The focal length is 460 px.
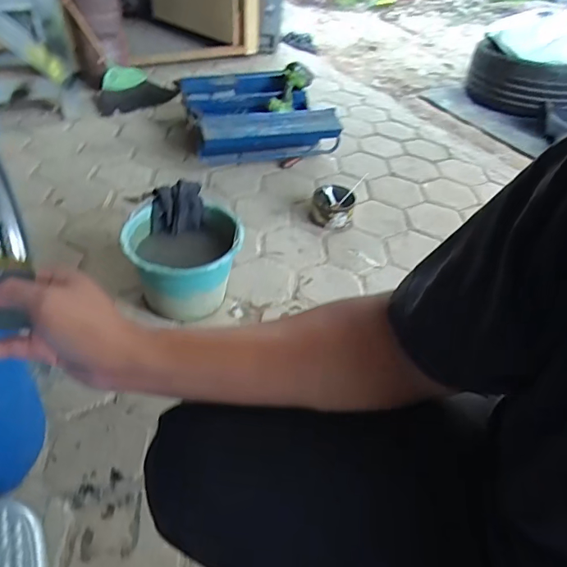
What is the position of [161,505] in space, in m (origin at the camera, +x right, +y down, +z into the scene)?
(-0.107, 0.194, 0.398)

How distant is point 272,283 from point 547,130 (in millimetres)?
1644

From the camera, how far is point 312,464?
0.43 metres

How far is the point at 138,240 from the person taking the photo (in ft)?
3.83

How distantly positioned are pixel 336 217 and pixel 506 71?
1.35 meters

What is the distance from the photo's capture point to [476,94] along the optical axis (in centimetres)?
234.4

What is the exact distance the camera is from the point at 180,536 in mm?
393

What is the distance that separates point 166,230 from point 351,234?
0.59 metres

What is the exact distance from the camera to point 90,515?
0.82m

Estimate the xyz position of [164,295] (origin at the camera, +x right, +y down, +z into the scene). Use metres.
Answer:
(-0.282, 0.029, 1.078)

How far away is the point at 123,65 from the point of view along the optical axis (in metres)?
2.14

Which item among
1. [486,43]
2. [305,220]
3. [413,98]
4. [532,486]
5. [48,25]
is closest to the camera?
[532,486]

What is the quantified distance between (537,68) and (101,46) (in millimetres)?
2000

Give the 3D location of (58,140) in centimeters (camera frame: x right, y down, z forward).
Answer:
(-84.3, -53.6, 170.9)

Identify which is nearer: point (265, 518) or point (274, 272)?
point (265, 518)

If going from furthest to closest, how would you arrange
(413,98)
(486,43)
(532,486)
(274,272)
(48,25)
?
(413,98), (486,43), (48,25), (274,272), (532,486)

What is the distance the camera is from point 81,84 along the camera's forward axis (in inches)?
80.49

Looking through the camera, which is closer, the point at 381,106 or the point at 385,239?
the point at 385,239

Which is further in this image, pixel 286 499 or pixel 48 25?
pixel 48 25

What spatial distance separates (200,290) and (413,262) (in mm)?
685

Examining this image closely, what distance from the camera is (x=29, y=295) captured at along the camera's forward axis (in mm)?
373

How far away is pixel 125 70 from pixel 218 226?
4.412 ft

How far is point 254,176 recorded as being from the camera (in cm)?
174.8
